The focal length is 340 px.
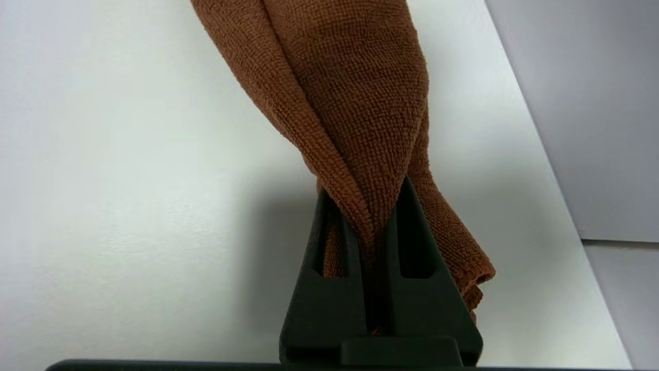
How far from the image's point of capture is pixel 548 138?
21.5cm

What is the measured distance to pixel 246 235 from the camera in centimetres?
16.2

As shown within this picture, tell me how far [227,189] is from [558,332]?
210mm

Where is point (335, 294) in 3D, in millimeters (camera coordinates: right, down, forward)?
(1, 25, 80)

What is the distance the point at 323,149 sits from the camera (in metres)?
0.103

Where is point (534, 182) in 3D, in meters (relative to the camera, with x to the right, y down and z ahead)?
(0.131, -0.005, 0.216)

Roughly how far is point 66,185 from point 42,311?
0.171 ft

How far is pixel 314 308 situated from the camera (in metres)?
0.077

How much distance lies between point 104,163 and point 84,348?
7.8 centimetres

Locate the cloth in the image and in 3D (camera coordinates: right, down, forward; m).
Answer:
[349,93], at (0.006, -0.031, 0.108)

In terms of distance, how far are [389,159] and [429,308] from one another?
4.6cm

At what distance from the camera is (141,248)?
148 millimetres

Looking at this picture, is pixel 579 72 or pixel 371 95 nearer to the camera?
pixel 371 95

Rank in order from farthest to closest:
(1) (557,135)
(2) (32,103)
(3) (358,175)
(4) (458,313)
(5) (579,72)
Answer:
(1) (557,135) > (5) (579,72) > (2) (32,103) > (3) (358,175) > (4) (458,313)

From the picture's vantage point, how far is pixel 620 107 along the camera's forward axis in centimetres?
16.9

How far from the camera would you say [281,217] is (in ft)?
0.552

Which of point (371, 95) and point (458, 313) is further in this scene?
point (371, 95)

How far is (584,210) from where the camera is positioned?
206 millimetres
